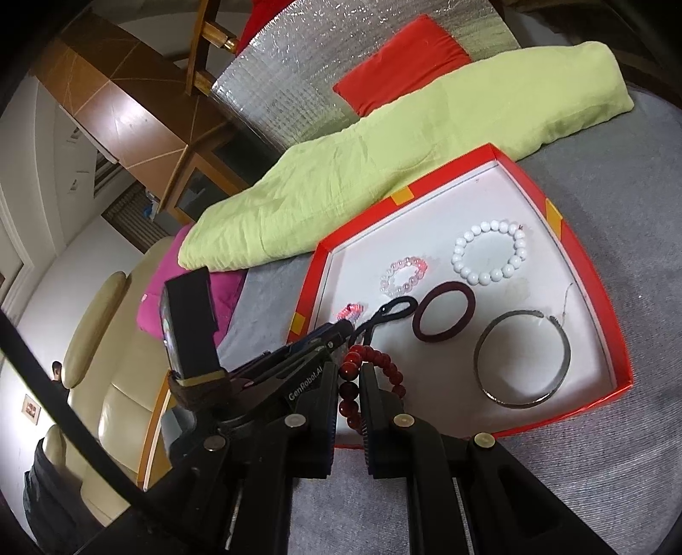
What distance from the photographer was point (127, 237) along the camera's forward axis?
3192 mm

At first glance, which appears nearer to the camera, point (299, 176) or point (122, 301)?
point (299, 176)

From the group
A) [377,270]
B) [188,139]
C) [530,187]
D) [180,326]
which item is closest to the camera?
[180,326]

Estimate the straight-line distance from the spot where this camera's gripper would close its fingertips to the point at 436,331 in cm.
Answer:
8.1

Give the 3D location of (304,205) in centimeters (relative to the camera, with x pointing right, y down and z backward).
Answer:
(-5.9, -13.9, -36.0)

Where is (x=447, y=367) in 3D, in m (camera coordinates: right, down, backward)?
(0.066, 0.043, -0.158)

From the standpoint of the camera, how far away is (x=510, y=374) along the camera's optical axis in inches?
4.96

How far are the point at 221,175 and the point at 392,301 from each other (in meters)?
0.861

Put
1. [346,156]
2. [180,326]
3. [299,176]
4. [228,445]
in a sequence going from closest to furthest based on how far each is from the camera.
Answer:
[228,445], [180,326], [346,156], [299,176]

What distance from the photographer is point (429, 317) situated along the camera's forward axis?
18.9 cm

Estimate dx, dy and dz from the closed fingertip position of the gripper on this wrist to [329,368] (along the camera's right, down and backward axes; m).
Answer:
(-0.008, -0.006, 0.013)

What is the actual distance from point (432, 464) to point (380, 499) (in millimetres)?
115

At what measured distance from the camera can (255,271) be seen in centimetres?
53.5

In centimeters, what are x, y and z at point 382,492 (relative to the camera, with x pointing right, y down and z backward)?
(2.4, 12.4, -13.7)

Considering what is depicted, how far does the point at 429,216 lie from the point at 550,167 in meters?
0.151

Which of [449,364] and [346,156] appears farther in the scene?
[346,156]

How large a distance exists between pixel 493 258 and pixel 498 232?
3.0cm

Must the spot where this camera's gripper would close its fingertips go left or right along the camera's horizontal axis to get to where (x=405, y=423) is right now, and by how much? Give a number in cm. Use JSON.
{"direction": "right", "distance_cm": 1.8}

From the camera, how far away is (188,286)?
12.0 centimetres

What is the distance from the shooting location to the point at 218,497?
4.6 centimetres

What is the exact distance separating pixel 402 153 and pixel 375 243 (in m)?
0.125

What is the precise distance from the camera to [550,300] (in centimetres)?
12.8

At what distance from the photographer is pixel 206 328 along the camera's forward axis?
12.3 cm

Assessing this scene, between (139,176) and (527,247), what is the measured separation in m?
1.348

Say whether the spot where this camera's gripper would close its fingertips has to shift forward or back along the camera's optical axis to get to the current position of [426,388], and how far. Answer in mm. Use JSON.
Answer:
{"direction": "forward", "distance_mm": 30}

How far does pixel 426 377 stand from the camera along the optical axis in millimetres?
164

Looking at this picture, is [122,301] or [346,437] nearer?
[346,437]
